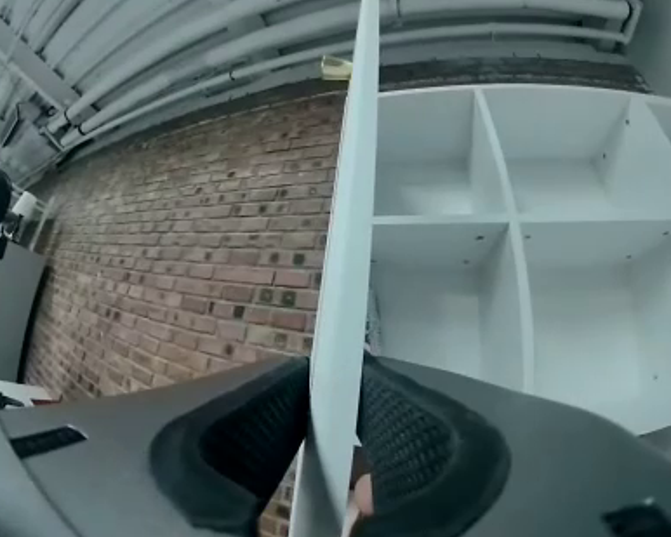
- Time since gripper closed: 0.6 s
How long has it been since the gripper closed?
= It has been 0.6 s since the gripper closed.
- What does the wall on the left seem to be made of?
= Brick
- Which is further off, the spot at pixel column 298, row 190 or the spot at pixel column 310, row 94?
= spot at pixel column 310, row 94
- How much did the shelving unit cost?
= Can't tell from the photo
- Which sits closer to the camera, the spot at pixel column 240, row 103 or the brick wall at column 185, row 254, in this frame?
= brick wall at column 185, row 254
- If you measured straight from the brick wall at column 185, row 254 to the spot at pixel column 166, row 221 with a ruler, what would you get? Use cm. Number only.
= 25.0
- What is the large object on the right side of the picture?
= A white shelving unit
